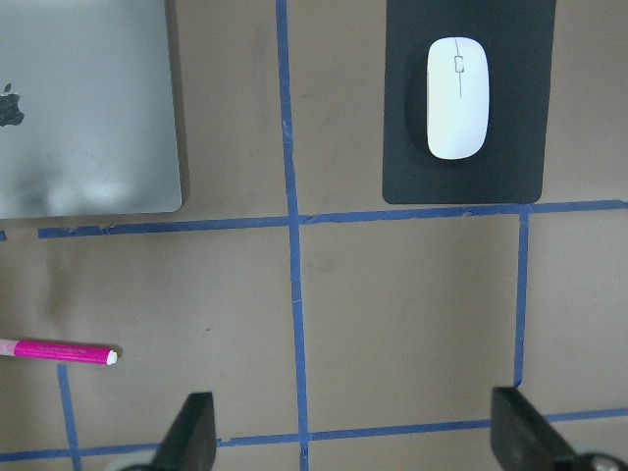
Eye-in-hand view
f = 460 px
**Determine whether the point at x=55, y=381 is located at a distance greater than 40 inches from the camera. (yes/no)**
No

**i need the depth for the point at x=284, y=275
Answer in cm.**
46.6 centimeters

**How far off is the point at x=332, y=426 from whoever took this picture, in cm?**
49.8 centimeters

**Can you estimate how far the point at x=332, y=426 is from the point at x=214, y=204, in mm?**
270 millimeters

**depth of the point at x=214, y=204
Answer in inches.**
17.7 inches

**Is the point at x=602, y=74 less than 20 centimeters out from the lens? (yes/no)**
No

